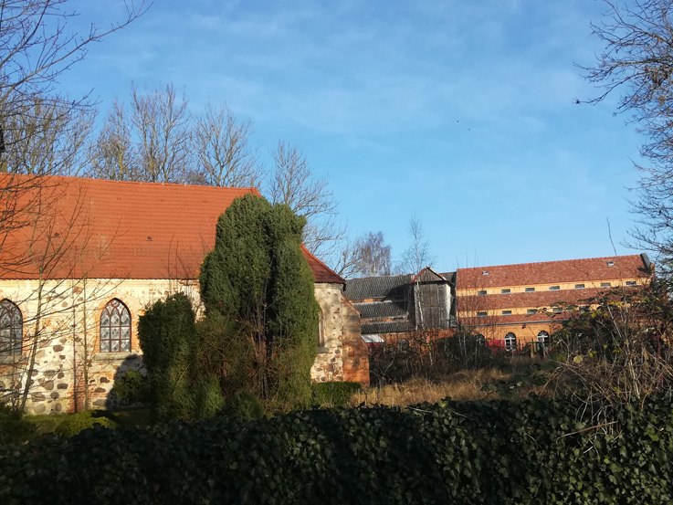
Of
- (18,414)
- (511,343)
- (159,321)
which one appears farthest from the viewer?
(511,343)

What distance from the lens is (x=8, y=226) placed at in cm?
828

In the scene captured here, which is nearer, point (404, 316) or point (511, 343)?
point (511, 343)

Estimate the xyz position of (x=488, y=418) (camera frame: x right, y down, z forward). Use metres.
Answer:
(1.34, 1.48, 6.16)

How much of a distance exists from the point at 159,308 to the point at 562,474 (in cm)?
905

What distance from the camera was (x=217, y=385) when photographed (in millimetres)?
11998

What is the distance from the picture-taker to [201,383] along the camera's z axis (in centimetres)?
1203

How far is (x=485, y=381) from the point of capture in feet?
41.9

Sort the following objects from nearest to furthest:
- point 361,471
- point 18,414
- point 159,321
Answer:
point 361,471
point 18,414
point 159,321

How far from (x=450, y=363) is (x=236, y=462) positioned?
645 inches

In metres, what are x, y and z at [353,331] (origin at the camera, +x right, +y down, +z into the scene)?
(0.54, 2.47, 21.55)

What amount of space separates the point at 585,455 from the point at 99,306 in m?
16.2

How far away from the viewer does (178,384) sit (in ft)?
40.3

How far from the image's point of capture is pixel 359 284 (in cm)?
5564

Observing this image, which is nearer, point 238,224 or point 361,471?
point 361,471

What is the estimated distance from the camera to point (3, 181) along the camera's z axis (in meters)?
8.39

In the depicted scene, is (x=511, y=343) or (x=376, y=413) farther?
(x=511, y=343)

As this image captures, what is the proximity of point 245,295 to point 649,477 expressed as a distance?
960cm

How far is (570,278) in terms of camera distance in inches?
1872

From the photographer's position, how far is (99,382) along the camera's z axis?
63.3 feet

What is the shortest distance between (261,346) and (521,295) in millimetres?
36557

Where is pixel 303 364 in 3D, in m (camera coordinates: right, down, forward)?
(-0.62, 2.12, 13.06)

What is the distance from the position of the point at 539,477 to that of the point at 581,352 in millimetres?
2620
